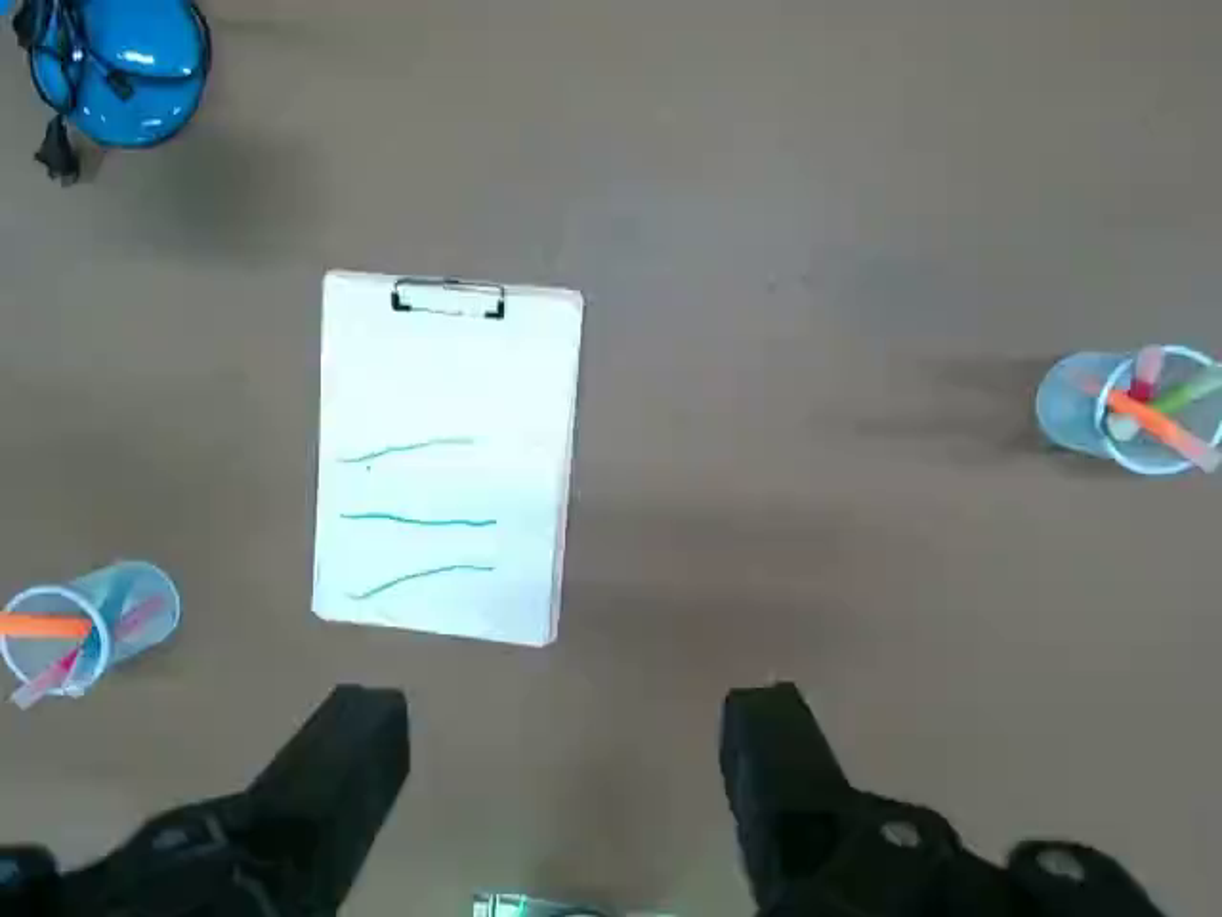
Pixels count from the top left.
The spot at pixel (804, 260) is 0 cm above the table.
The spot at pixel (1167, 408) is 8 cm above the table.
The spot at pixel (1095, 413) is 9 cm above the table.
